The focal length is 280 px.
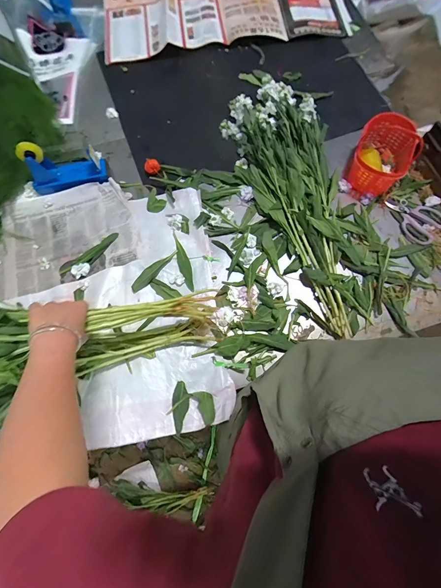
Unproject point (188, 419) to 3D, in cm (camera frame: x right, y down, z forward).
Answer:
(-6.8, 27.1, 60.5)

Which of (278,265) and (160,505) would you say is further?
(160,505)

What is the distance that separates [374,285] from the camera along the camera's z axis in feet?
2.21

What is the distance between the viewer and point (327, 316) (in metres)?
0.64

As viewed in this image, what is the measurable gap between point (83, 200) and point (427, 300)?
3.025 ft

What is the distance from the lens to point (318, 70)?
2.917 feet

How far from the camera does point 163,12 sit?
3.093ft

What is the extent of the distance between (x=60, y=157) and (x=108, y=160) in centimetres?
14.3

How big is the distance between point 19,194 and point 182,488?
1302mm

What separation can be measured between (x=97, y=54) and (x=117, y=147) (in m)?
0.40

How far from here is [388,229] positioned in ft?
2.36

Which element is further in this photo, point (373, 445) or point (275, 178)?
point (275, 178)

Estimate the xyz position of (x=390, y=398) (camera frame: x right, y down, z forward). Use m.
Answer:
(0.134, 0.082, 0.219)

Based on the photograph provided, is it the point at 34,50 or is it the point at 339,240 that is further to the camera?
the point at 34,50

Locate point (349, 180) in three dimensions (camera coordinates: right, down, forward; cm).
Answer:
(34.9, -30.7, 74.6)

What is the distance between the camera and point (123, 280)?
2.299 ft

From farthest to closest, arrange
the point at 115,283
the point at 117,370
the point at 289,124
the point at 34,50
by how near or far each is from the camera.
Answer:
1. the point at 34,50
2. the point at 289,124
3. the point at 115,283
4. the point at 117,370

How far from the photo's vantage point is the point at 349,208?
74.8 centimetres

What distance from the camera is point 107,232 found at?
73.4cm

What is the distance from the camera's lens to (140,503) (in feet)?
3.95

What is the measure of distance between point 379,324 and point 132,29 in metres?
1.23

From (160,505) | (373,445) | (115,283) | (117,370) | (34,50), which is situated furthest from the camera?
(160,505)

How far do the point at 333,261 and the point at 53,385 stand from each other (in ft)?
2.03
